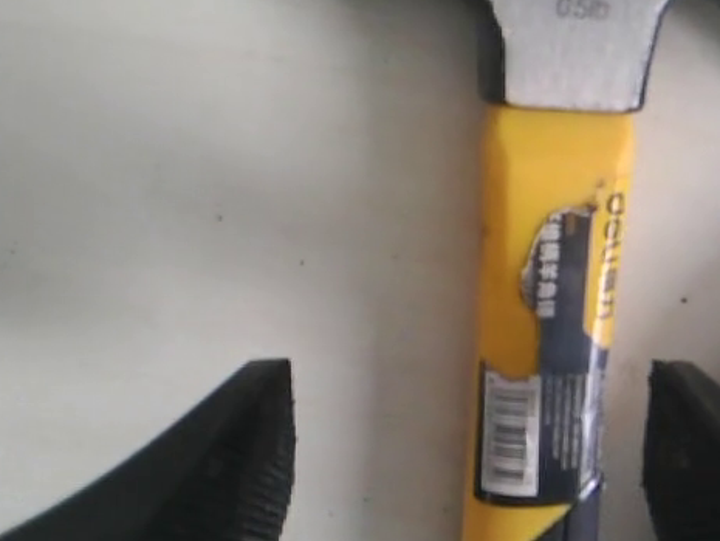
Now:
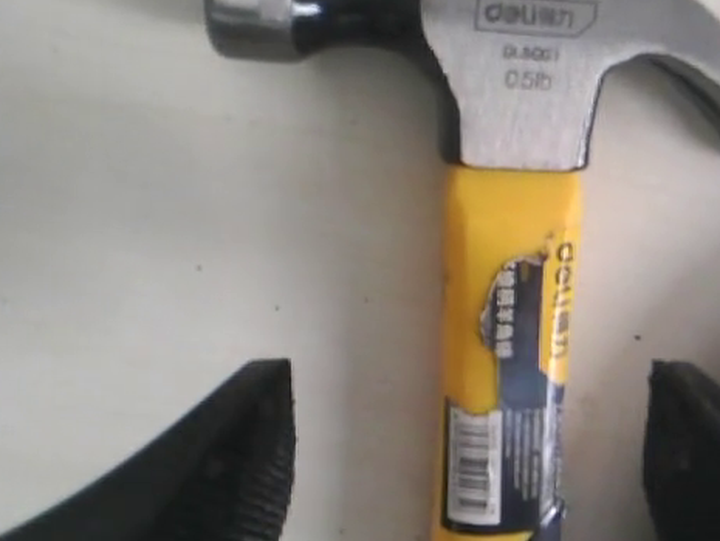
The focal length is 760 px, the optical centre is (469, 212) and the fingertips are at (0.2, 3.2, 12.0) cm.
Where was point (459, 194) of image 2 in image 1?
[501, 138]
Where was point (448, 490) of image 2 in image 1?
[482, 459]
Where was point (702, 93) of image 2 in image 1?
out of view
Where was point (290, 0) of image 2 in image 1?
out of view
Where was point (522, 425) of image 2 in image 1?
[563, 391]
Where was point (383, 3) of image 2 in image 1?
out of view
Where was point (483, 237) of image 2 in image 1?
[526, 186]
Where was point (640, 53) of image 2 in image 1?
out of view
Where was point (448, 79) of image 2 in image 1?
[492, 6]
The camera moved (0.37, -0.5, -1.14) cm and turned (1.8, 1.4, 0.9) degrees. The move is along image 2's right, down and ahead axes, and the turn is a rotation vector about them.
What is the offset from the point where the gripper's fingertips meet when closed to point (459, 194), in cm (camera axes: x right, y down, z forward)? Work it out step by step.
In image 1: (501, 138)
Lens distortion: small
Without the rotation = (501, 138) rotated by (-1.8, -1.4, -0.9) degrees = (481, 162)
Shift in y = 162 - 194 = -32 px
Pixels from centre = 162 - 212 = -50 px
Depth = (focal length * move down - pixels from centre * move ahead) / shift = (760 * (-0.5) - (-50) * (-1.14)) / (-32) = (-380 - 57) / (-32) = -437 / (-32) = 13.7 cm
Right of the camera = (x - centre x) * depth / focal length = (459 - 469) * 13.7 / 760 = -0.2 cm
Down from the camera = (y - centre y) * depth / focal length = (194 - 212) * 13.7 / 760 = -0.3 cm
Offset = (right, down, depth) - fingertips = (-0.2, -0.3, 13.7) - (0.2, 3.2, 12.0) = (-0.4, -3.5, 1.7) cm
Between the fingers? no
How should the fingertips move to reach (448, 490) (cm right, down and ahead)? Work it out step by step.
In image 1: (482, 459)
Lens distortion: small
Without the rotation = (482, 459) rotated by (-1.8, -1.4, -0.9) degrees = (468, 486)
Shift in x = 468 - 448 = 20 px
Pixels from centre = 468 - 469 = -1 px
Depth = (focal length * move right - pixels from centre * move ahead) / shift = (760 * 0.37 - (-1) * (-1.14)) / 20 = (281.2 - 1.14) / 20 = 280.06 / 20 = 14.0 cm
Right of the camera = (x - centre x) * depth / focal length = (448 - 469) * 14.0 / 760 = -0.4 cm
Down from the camera = (y - centre y) * depth / focal length = (490 - 212) * 14.0 / 760 = 5.1 cm
Offset = (right, down, depth) - fingertips = (-0.4, 5.1, 14.0) - (0.2, 3.2, 12.0) = (-0.6, 1.9, 2.0) cm
Between the fingers? no
